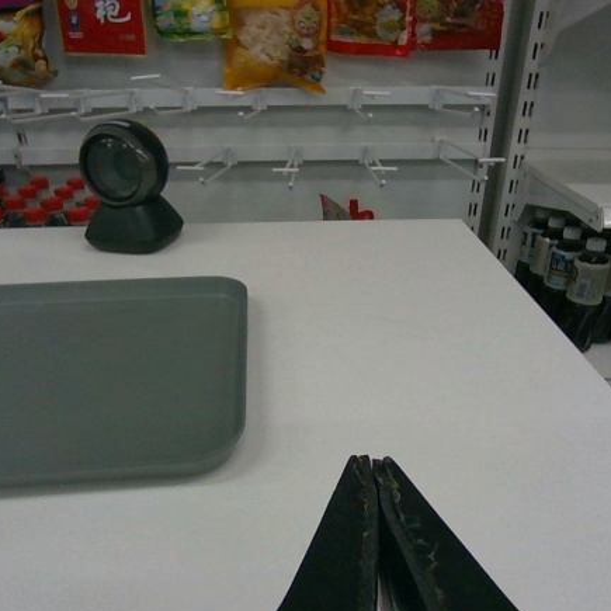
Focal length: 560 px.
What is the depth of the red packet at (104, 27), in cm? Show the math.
Actual span ≈ 14.1 cm
Edges: (61, 27), (143, 27)
Span in the image = 143 − 61 = 82 px
Distance = focal length × actual span ÷ span in the image = 560 × 14.1 ÷ 82 = 96.3 cm
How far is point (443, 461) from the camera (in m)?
0.335
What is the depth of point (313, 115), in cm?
105.1
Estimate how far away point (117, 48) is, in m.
0.955
